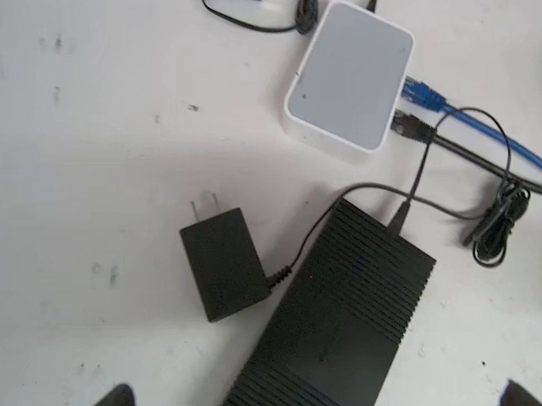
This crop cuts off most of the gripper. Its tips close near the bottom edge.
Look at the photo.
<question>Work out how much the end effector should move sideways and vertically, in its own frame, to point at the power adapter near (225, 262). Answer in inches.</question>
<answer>left: 1.8; down: 1.3</answer>
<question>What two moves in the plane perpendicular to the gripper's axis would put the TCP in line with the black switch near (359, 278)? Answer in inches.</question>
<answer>right: 1.1; down: 1.8</answer>
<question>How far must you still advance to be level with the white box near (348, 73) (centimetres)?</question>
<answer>19.6</answer>
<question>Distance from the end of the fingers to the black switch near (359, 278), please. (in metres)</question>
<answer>0.113</answer>
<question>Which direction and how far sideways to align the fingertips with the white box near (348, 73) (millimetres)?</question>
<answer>right: 26</answer>
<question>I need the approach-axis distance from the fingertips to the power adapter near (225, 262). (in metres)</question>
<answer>0.100</answer>
